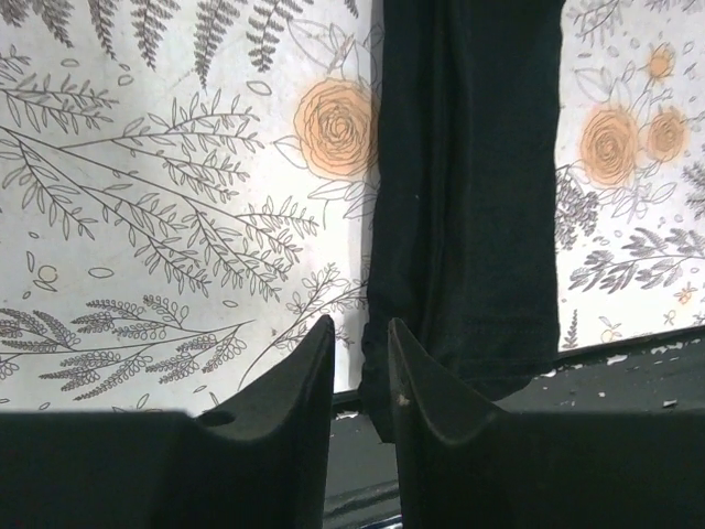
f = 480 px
Q1. Relative to the camera, is point (347, 92) nearer than point (597, 174)? (yes/no)
A1. yes

Q2. Guess how far point (147, 333) is from the lens.
A2. 18.1 cm

Q3. depth of point (442, 104)
A3. 18.6 cm

Q4. the depth at point (530, 281)?
A4. 22.1 cm

Q5. What is the distance between the camera and point (169, 322)?
A5. 18.3 cm

Q6. Give an estimate of the distance between point (347, 92) and point (530, 281).
A6. 12.0 cm

